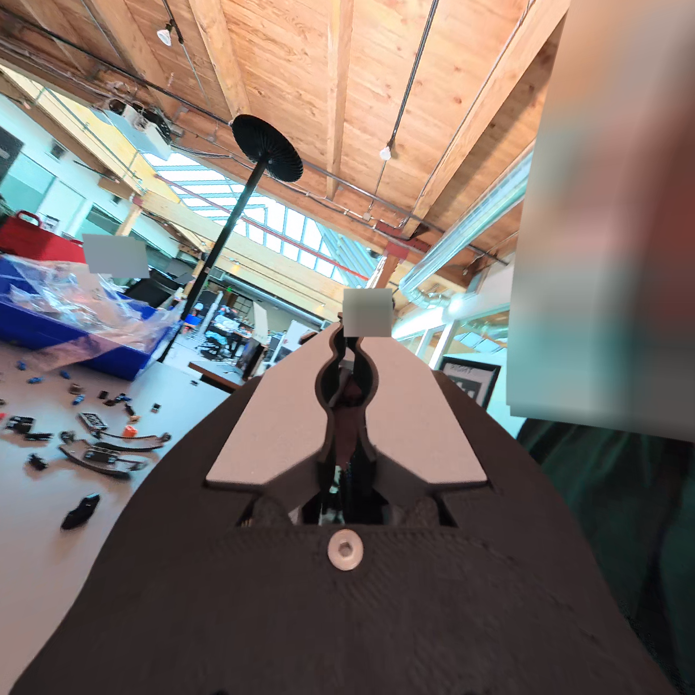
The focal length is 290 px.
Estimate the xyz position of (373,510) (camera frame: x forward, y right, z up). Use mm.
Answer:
(210, 18, -118)

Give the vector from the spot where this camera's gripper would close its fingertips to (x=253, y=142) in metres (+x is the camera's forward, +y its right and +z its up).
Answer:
(1.391, -0.499, 1.069)

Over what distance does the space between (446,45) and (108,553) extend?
3191mm

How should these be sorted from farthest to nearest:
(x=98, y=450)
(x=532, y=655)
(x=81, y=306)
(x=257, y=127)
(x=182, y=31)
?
1. (x=182, y=31)
2. (x=257, y=127)
3. (x=81, y=306)
4. (x=98, y=450)
5. (x=532, y=655)

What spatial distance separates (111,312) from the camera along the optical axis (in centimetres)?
51.3

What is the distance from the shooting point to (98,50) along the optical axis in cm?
383.6

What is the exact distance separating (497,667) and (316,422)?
5.3cm

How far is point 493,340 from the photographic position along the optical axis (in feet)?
13.992

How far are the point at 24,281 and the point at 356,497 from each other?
1.863ft

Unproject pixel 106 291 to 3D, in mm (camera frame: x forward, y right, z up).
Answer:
(553, -458, 105)

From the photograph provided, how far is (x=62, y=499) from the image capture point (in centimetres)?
19.5

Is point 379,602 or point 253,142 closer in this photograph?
point 379,602

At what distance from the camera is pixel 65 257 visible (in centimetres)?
217.1

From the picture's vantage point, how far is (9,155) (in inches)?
16.43

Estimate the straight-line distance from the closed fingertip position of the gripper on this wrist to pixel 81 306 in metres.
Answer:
0.552

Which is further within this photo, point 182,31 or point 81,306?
point 182,31

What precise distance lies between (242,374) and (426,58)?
2813mm

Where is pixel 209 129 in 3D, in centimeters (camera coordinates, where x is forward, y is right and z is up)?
(423.0, -200.3, 316.4)

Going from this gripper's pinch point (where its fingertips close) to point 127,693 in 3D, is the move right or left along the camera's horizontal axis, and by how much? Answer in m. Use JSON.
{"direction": "left", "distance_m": 0.027}

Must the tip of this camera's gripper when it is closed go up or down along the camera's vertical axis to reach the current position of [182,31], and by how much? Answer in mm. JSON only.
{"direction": "up", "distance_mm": 3260}

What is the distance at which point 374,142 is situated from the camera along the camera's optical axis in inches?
130.82

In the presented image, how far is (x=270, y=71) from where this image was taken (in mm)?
3014

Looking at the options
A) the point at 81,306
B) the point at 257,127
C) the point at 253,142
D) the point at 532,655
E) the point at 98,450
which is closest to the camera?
the point at 532,655

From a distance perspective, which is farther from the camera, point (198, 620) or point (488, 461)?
point (488, 461)

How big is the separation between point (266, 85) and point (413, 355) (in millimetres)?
4321

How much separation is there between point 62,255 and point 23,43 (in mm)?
4578

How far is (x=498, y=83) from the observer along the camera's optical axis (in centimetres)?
199.3
